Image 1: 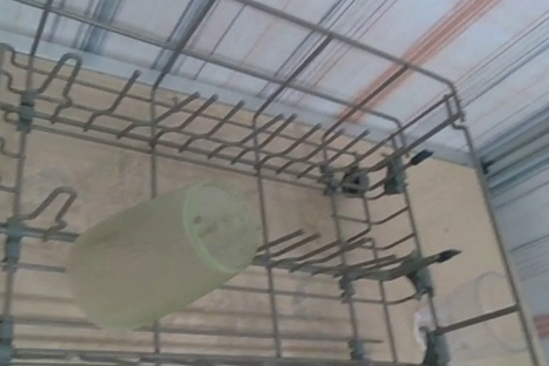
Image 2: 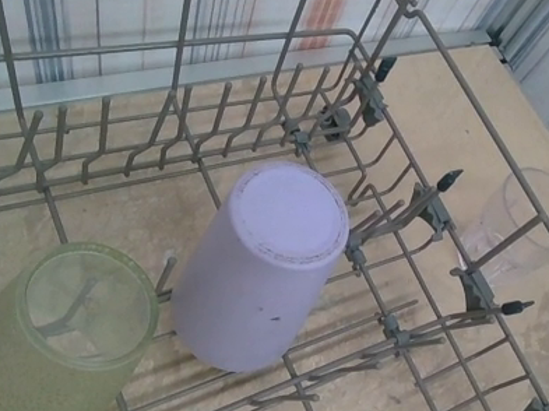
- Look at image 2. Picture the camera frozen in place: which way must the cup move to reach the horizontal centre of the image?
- Right
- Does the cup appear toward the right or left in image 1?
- Left
